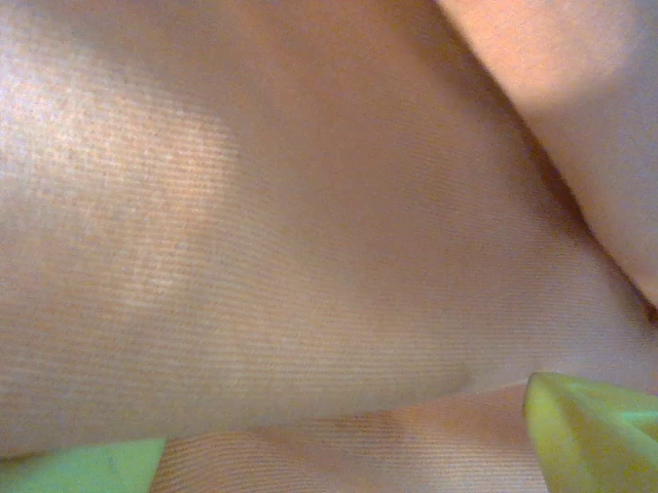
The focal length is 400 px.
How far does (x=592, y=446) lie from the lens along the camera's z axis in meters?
0.069

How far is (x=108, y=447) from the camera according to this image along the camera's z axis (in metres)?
0.072

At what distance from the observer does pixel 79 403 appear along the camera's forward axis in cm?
6.3

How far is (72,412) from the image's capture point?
63 millimetres

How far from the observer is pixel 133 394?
0.222ft

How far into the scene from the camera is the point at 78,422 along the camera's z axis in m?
0.064
